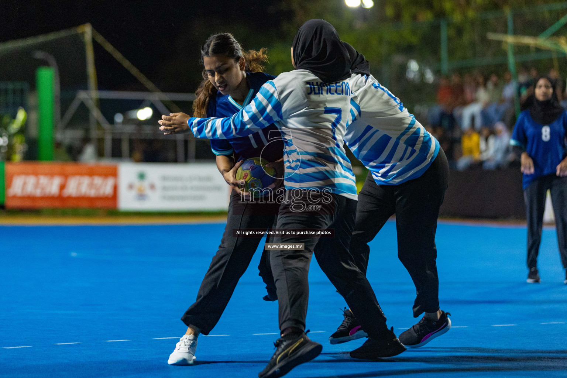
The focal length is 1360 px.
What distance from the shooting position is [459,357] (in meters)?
8.14

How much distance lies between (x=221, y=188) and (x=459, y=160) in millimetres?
6124

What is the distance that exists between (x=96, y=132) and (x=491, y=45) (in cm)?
1250

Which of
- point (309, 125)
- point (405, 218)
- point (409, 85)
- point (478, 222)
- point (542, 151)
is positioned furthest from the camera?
point (409, 85)

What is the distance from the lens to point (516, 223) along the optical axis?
99.8ft

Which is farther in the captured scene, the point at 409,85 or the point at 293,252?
the point at 409,85

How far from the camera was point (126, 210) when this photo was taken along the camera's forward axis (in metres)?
33.9

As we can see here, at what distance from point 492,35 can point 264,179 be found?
28.4 meters

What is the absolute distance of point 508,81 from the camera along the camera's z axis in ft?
106

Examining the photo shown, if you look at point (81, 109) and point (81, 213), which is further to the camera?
point (81, 109)

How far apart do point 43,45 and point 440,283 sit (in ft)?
91.3

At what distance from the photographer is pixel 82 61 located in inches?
1614

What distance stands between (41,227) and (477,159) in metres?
10.2

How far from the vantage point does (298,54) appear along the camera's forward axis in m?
7.29

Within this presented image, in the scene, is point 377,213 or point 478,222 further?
point 478,222

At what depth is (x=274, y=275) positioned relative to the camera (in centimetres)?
725

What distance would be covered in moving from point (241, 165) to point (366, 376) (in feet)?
4.89

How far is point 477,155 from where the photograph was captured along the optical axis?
32156 millimetres

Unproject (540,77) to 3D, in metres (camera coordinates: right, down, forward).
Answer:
(2.79, -1.21, 14.84)

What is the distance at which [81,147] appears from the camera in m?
40.9

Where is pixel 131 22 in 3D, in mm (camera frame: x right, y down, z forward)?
(-6221, -6794, 55750)

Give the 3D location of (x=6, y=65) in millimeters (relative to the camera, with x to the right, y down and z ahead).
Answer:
(-8068, -3591, 39687)

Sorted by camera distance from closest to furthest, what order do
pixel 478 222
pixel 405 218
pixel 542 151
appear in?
pixel 405 218
pixel 542 151
pixel 478 222
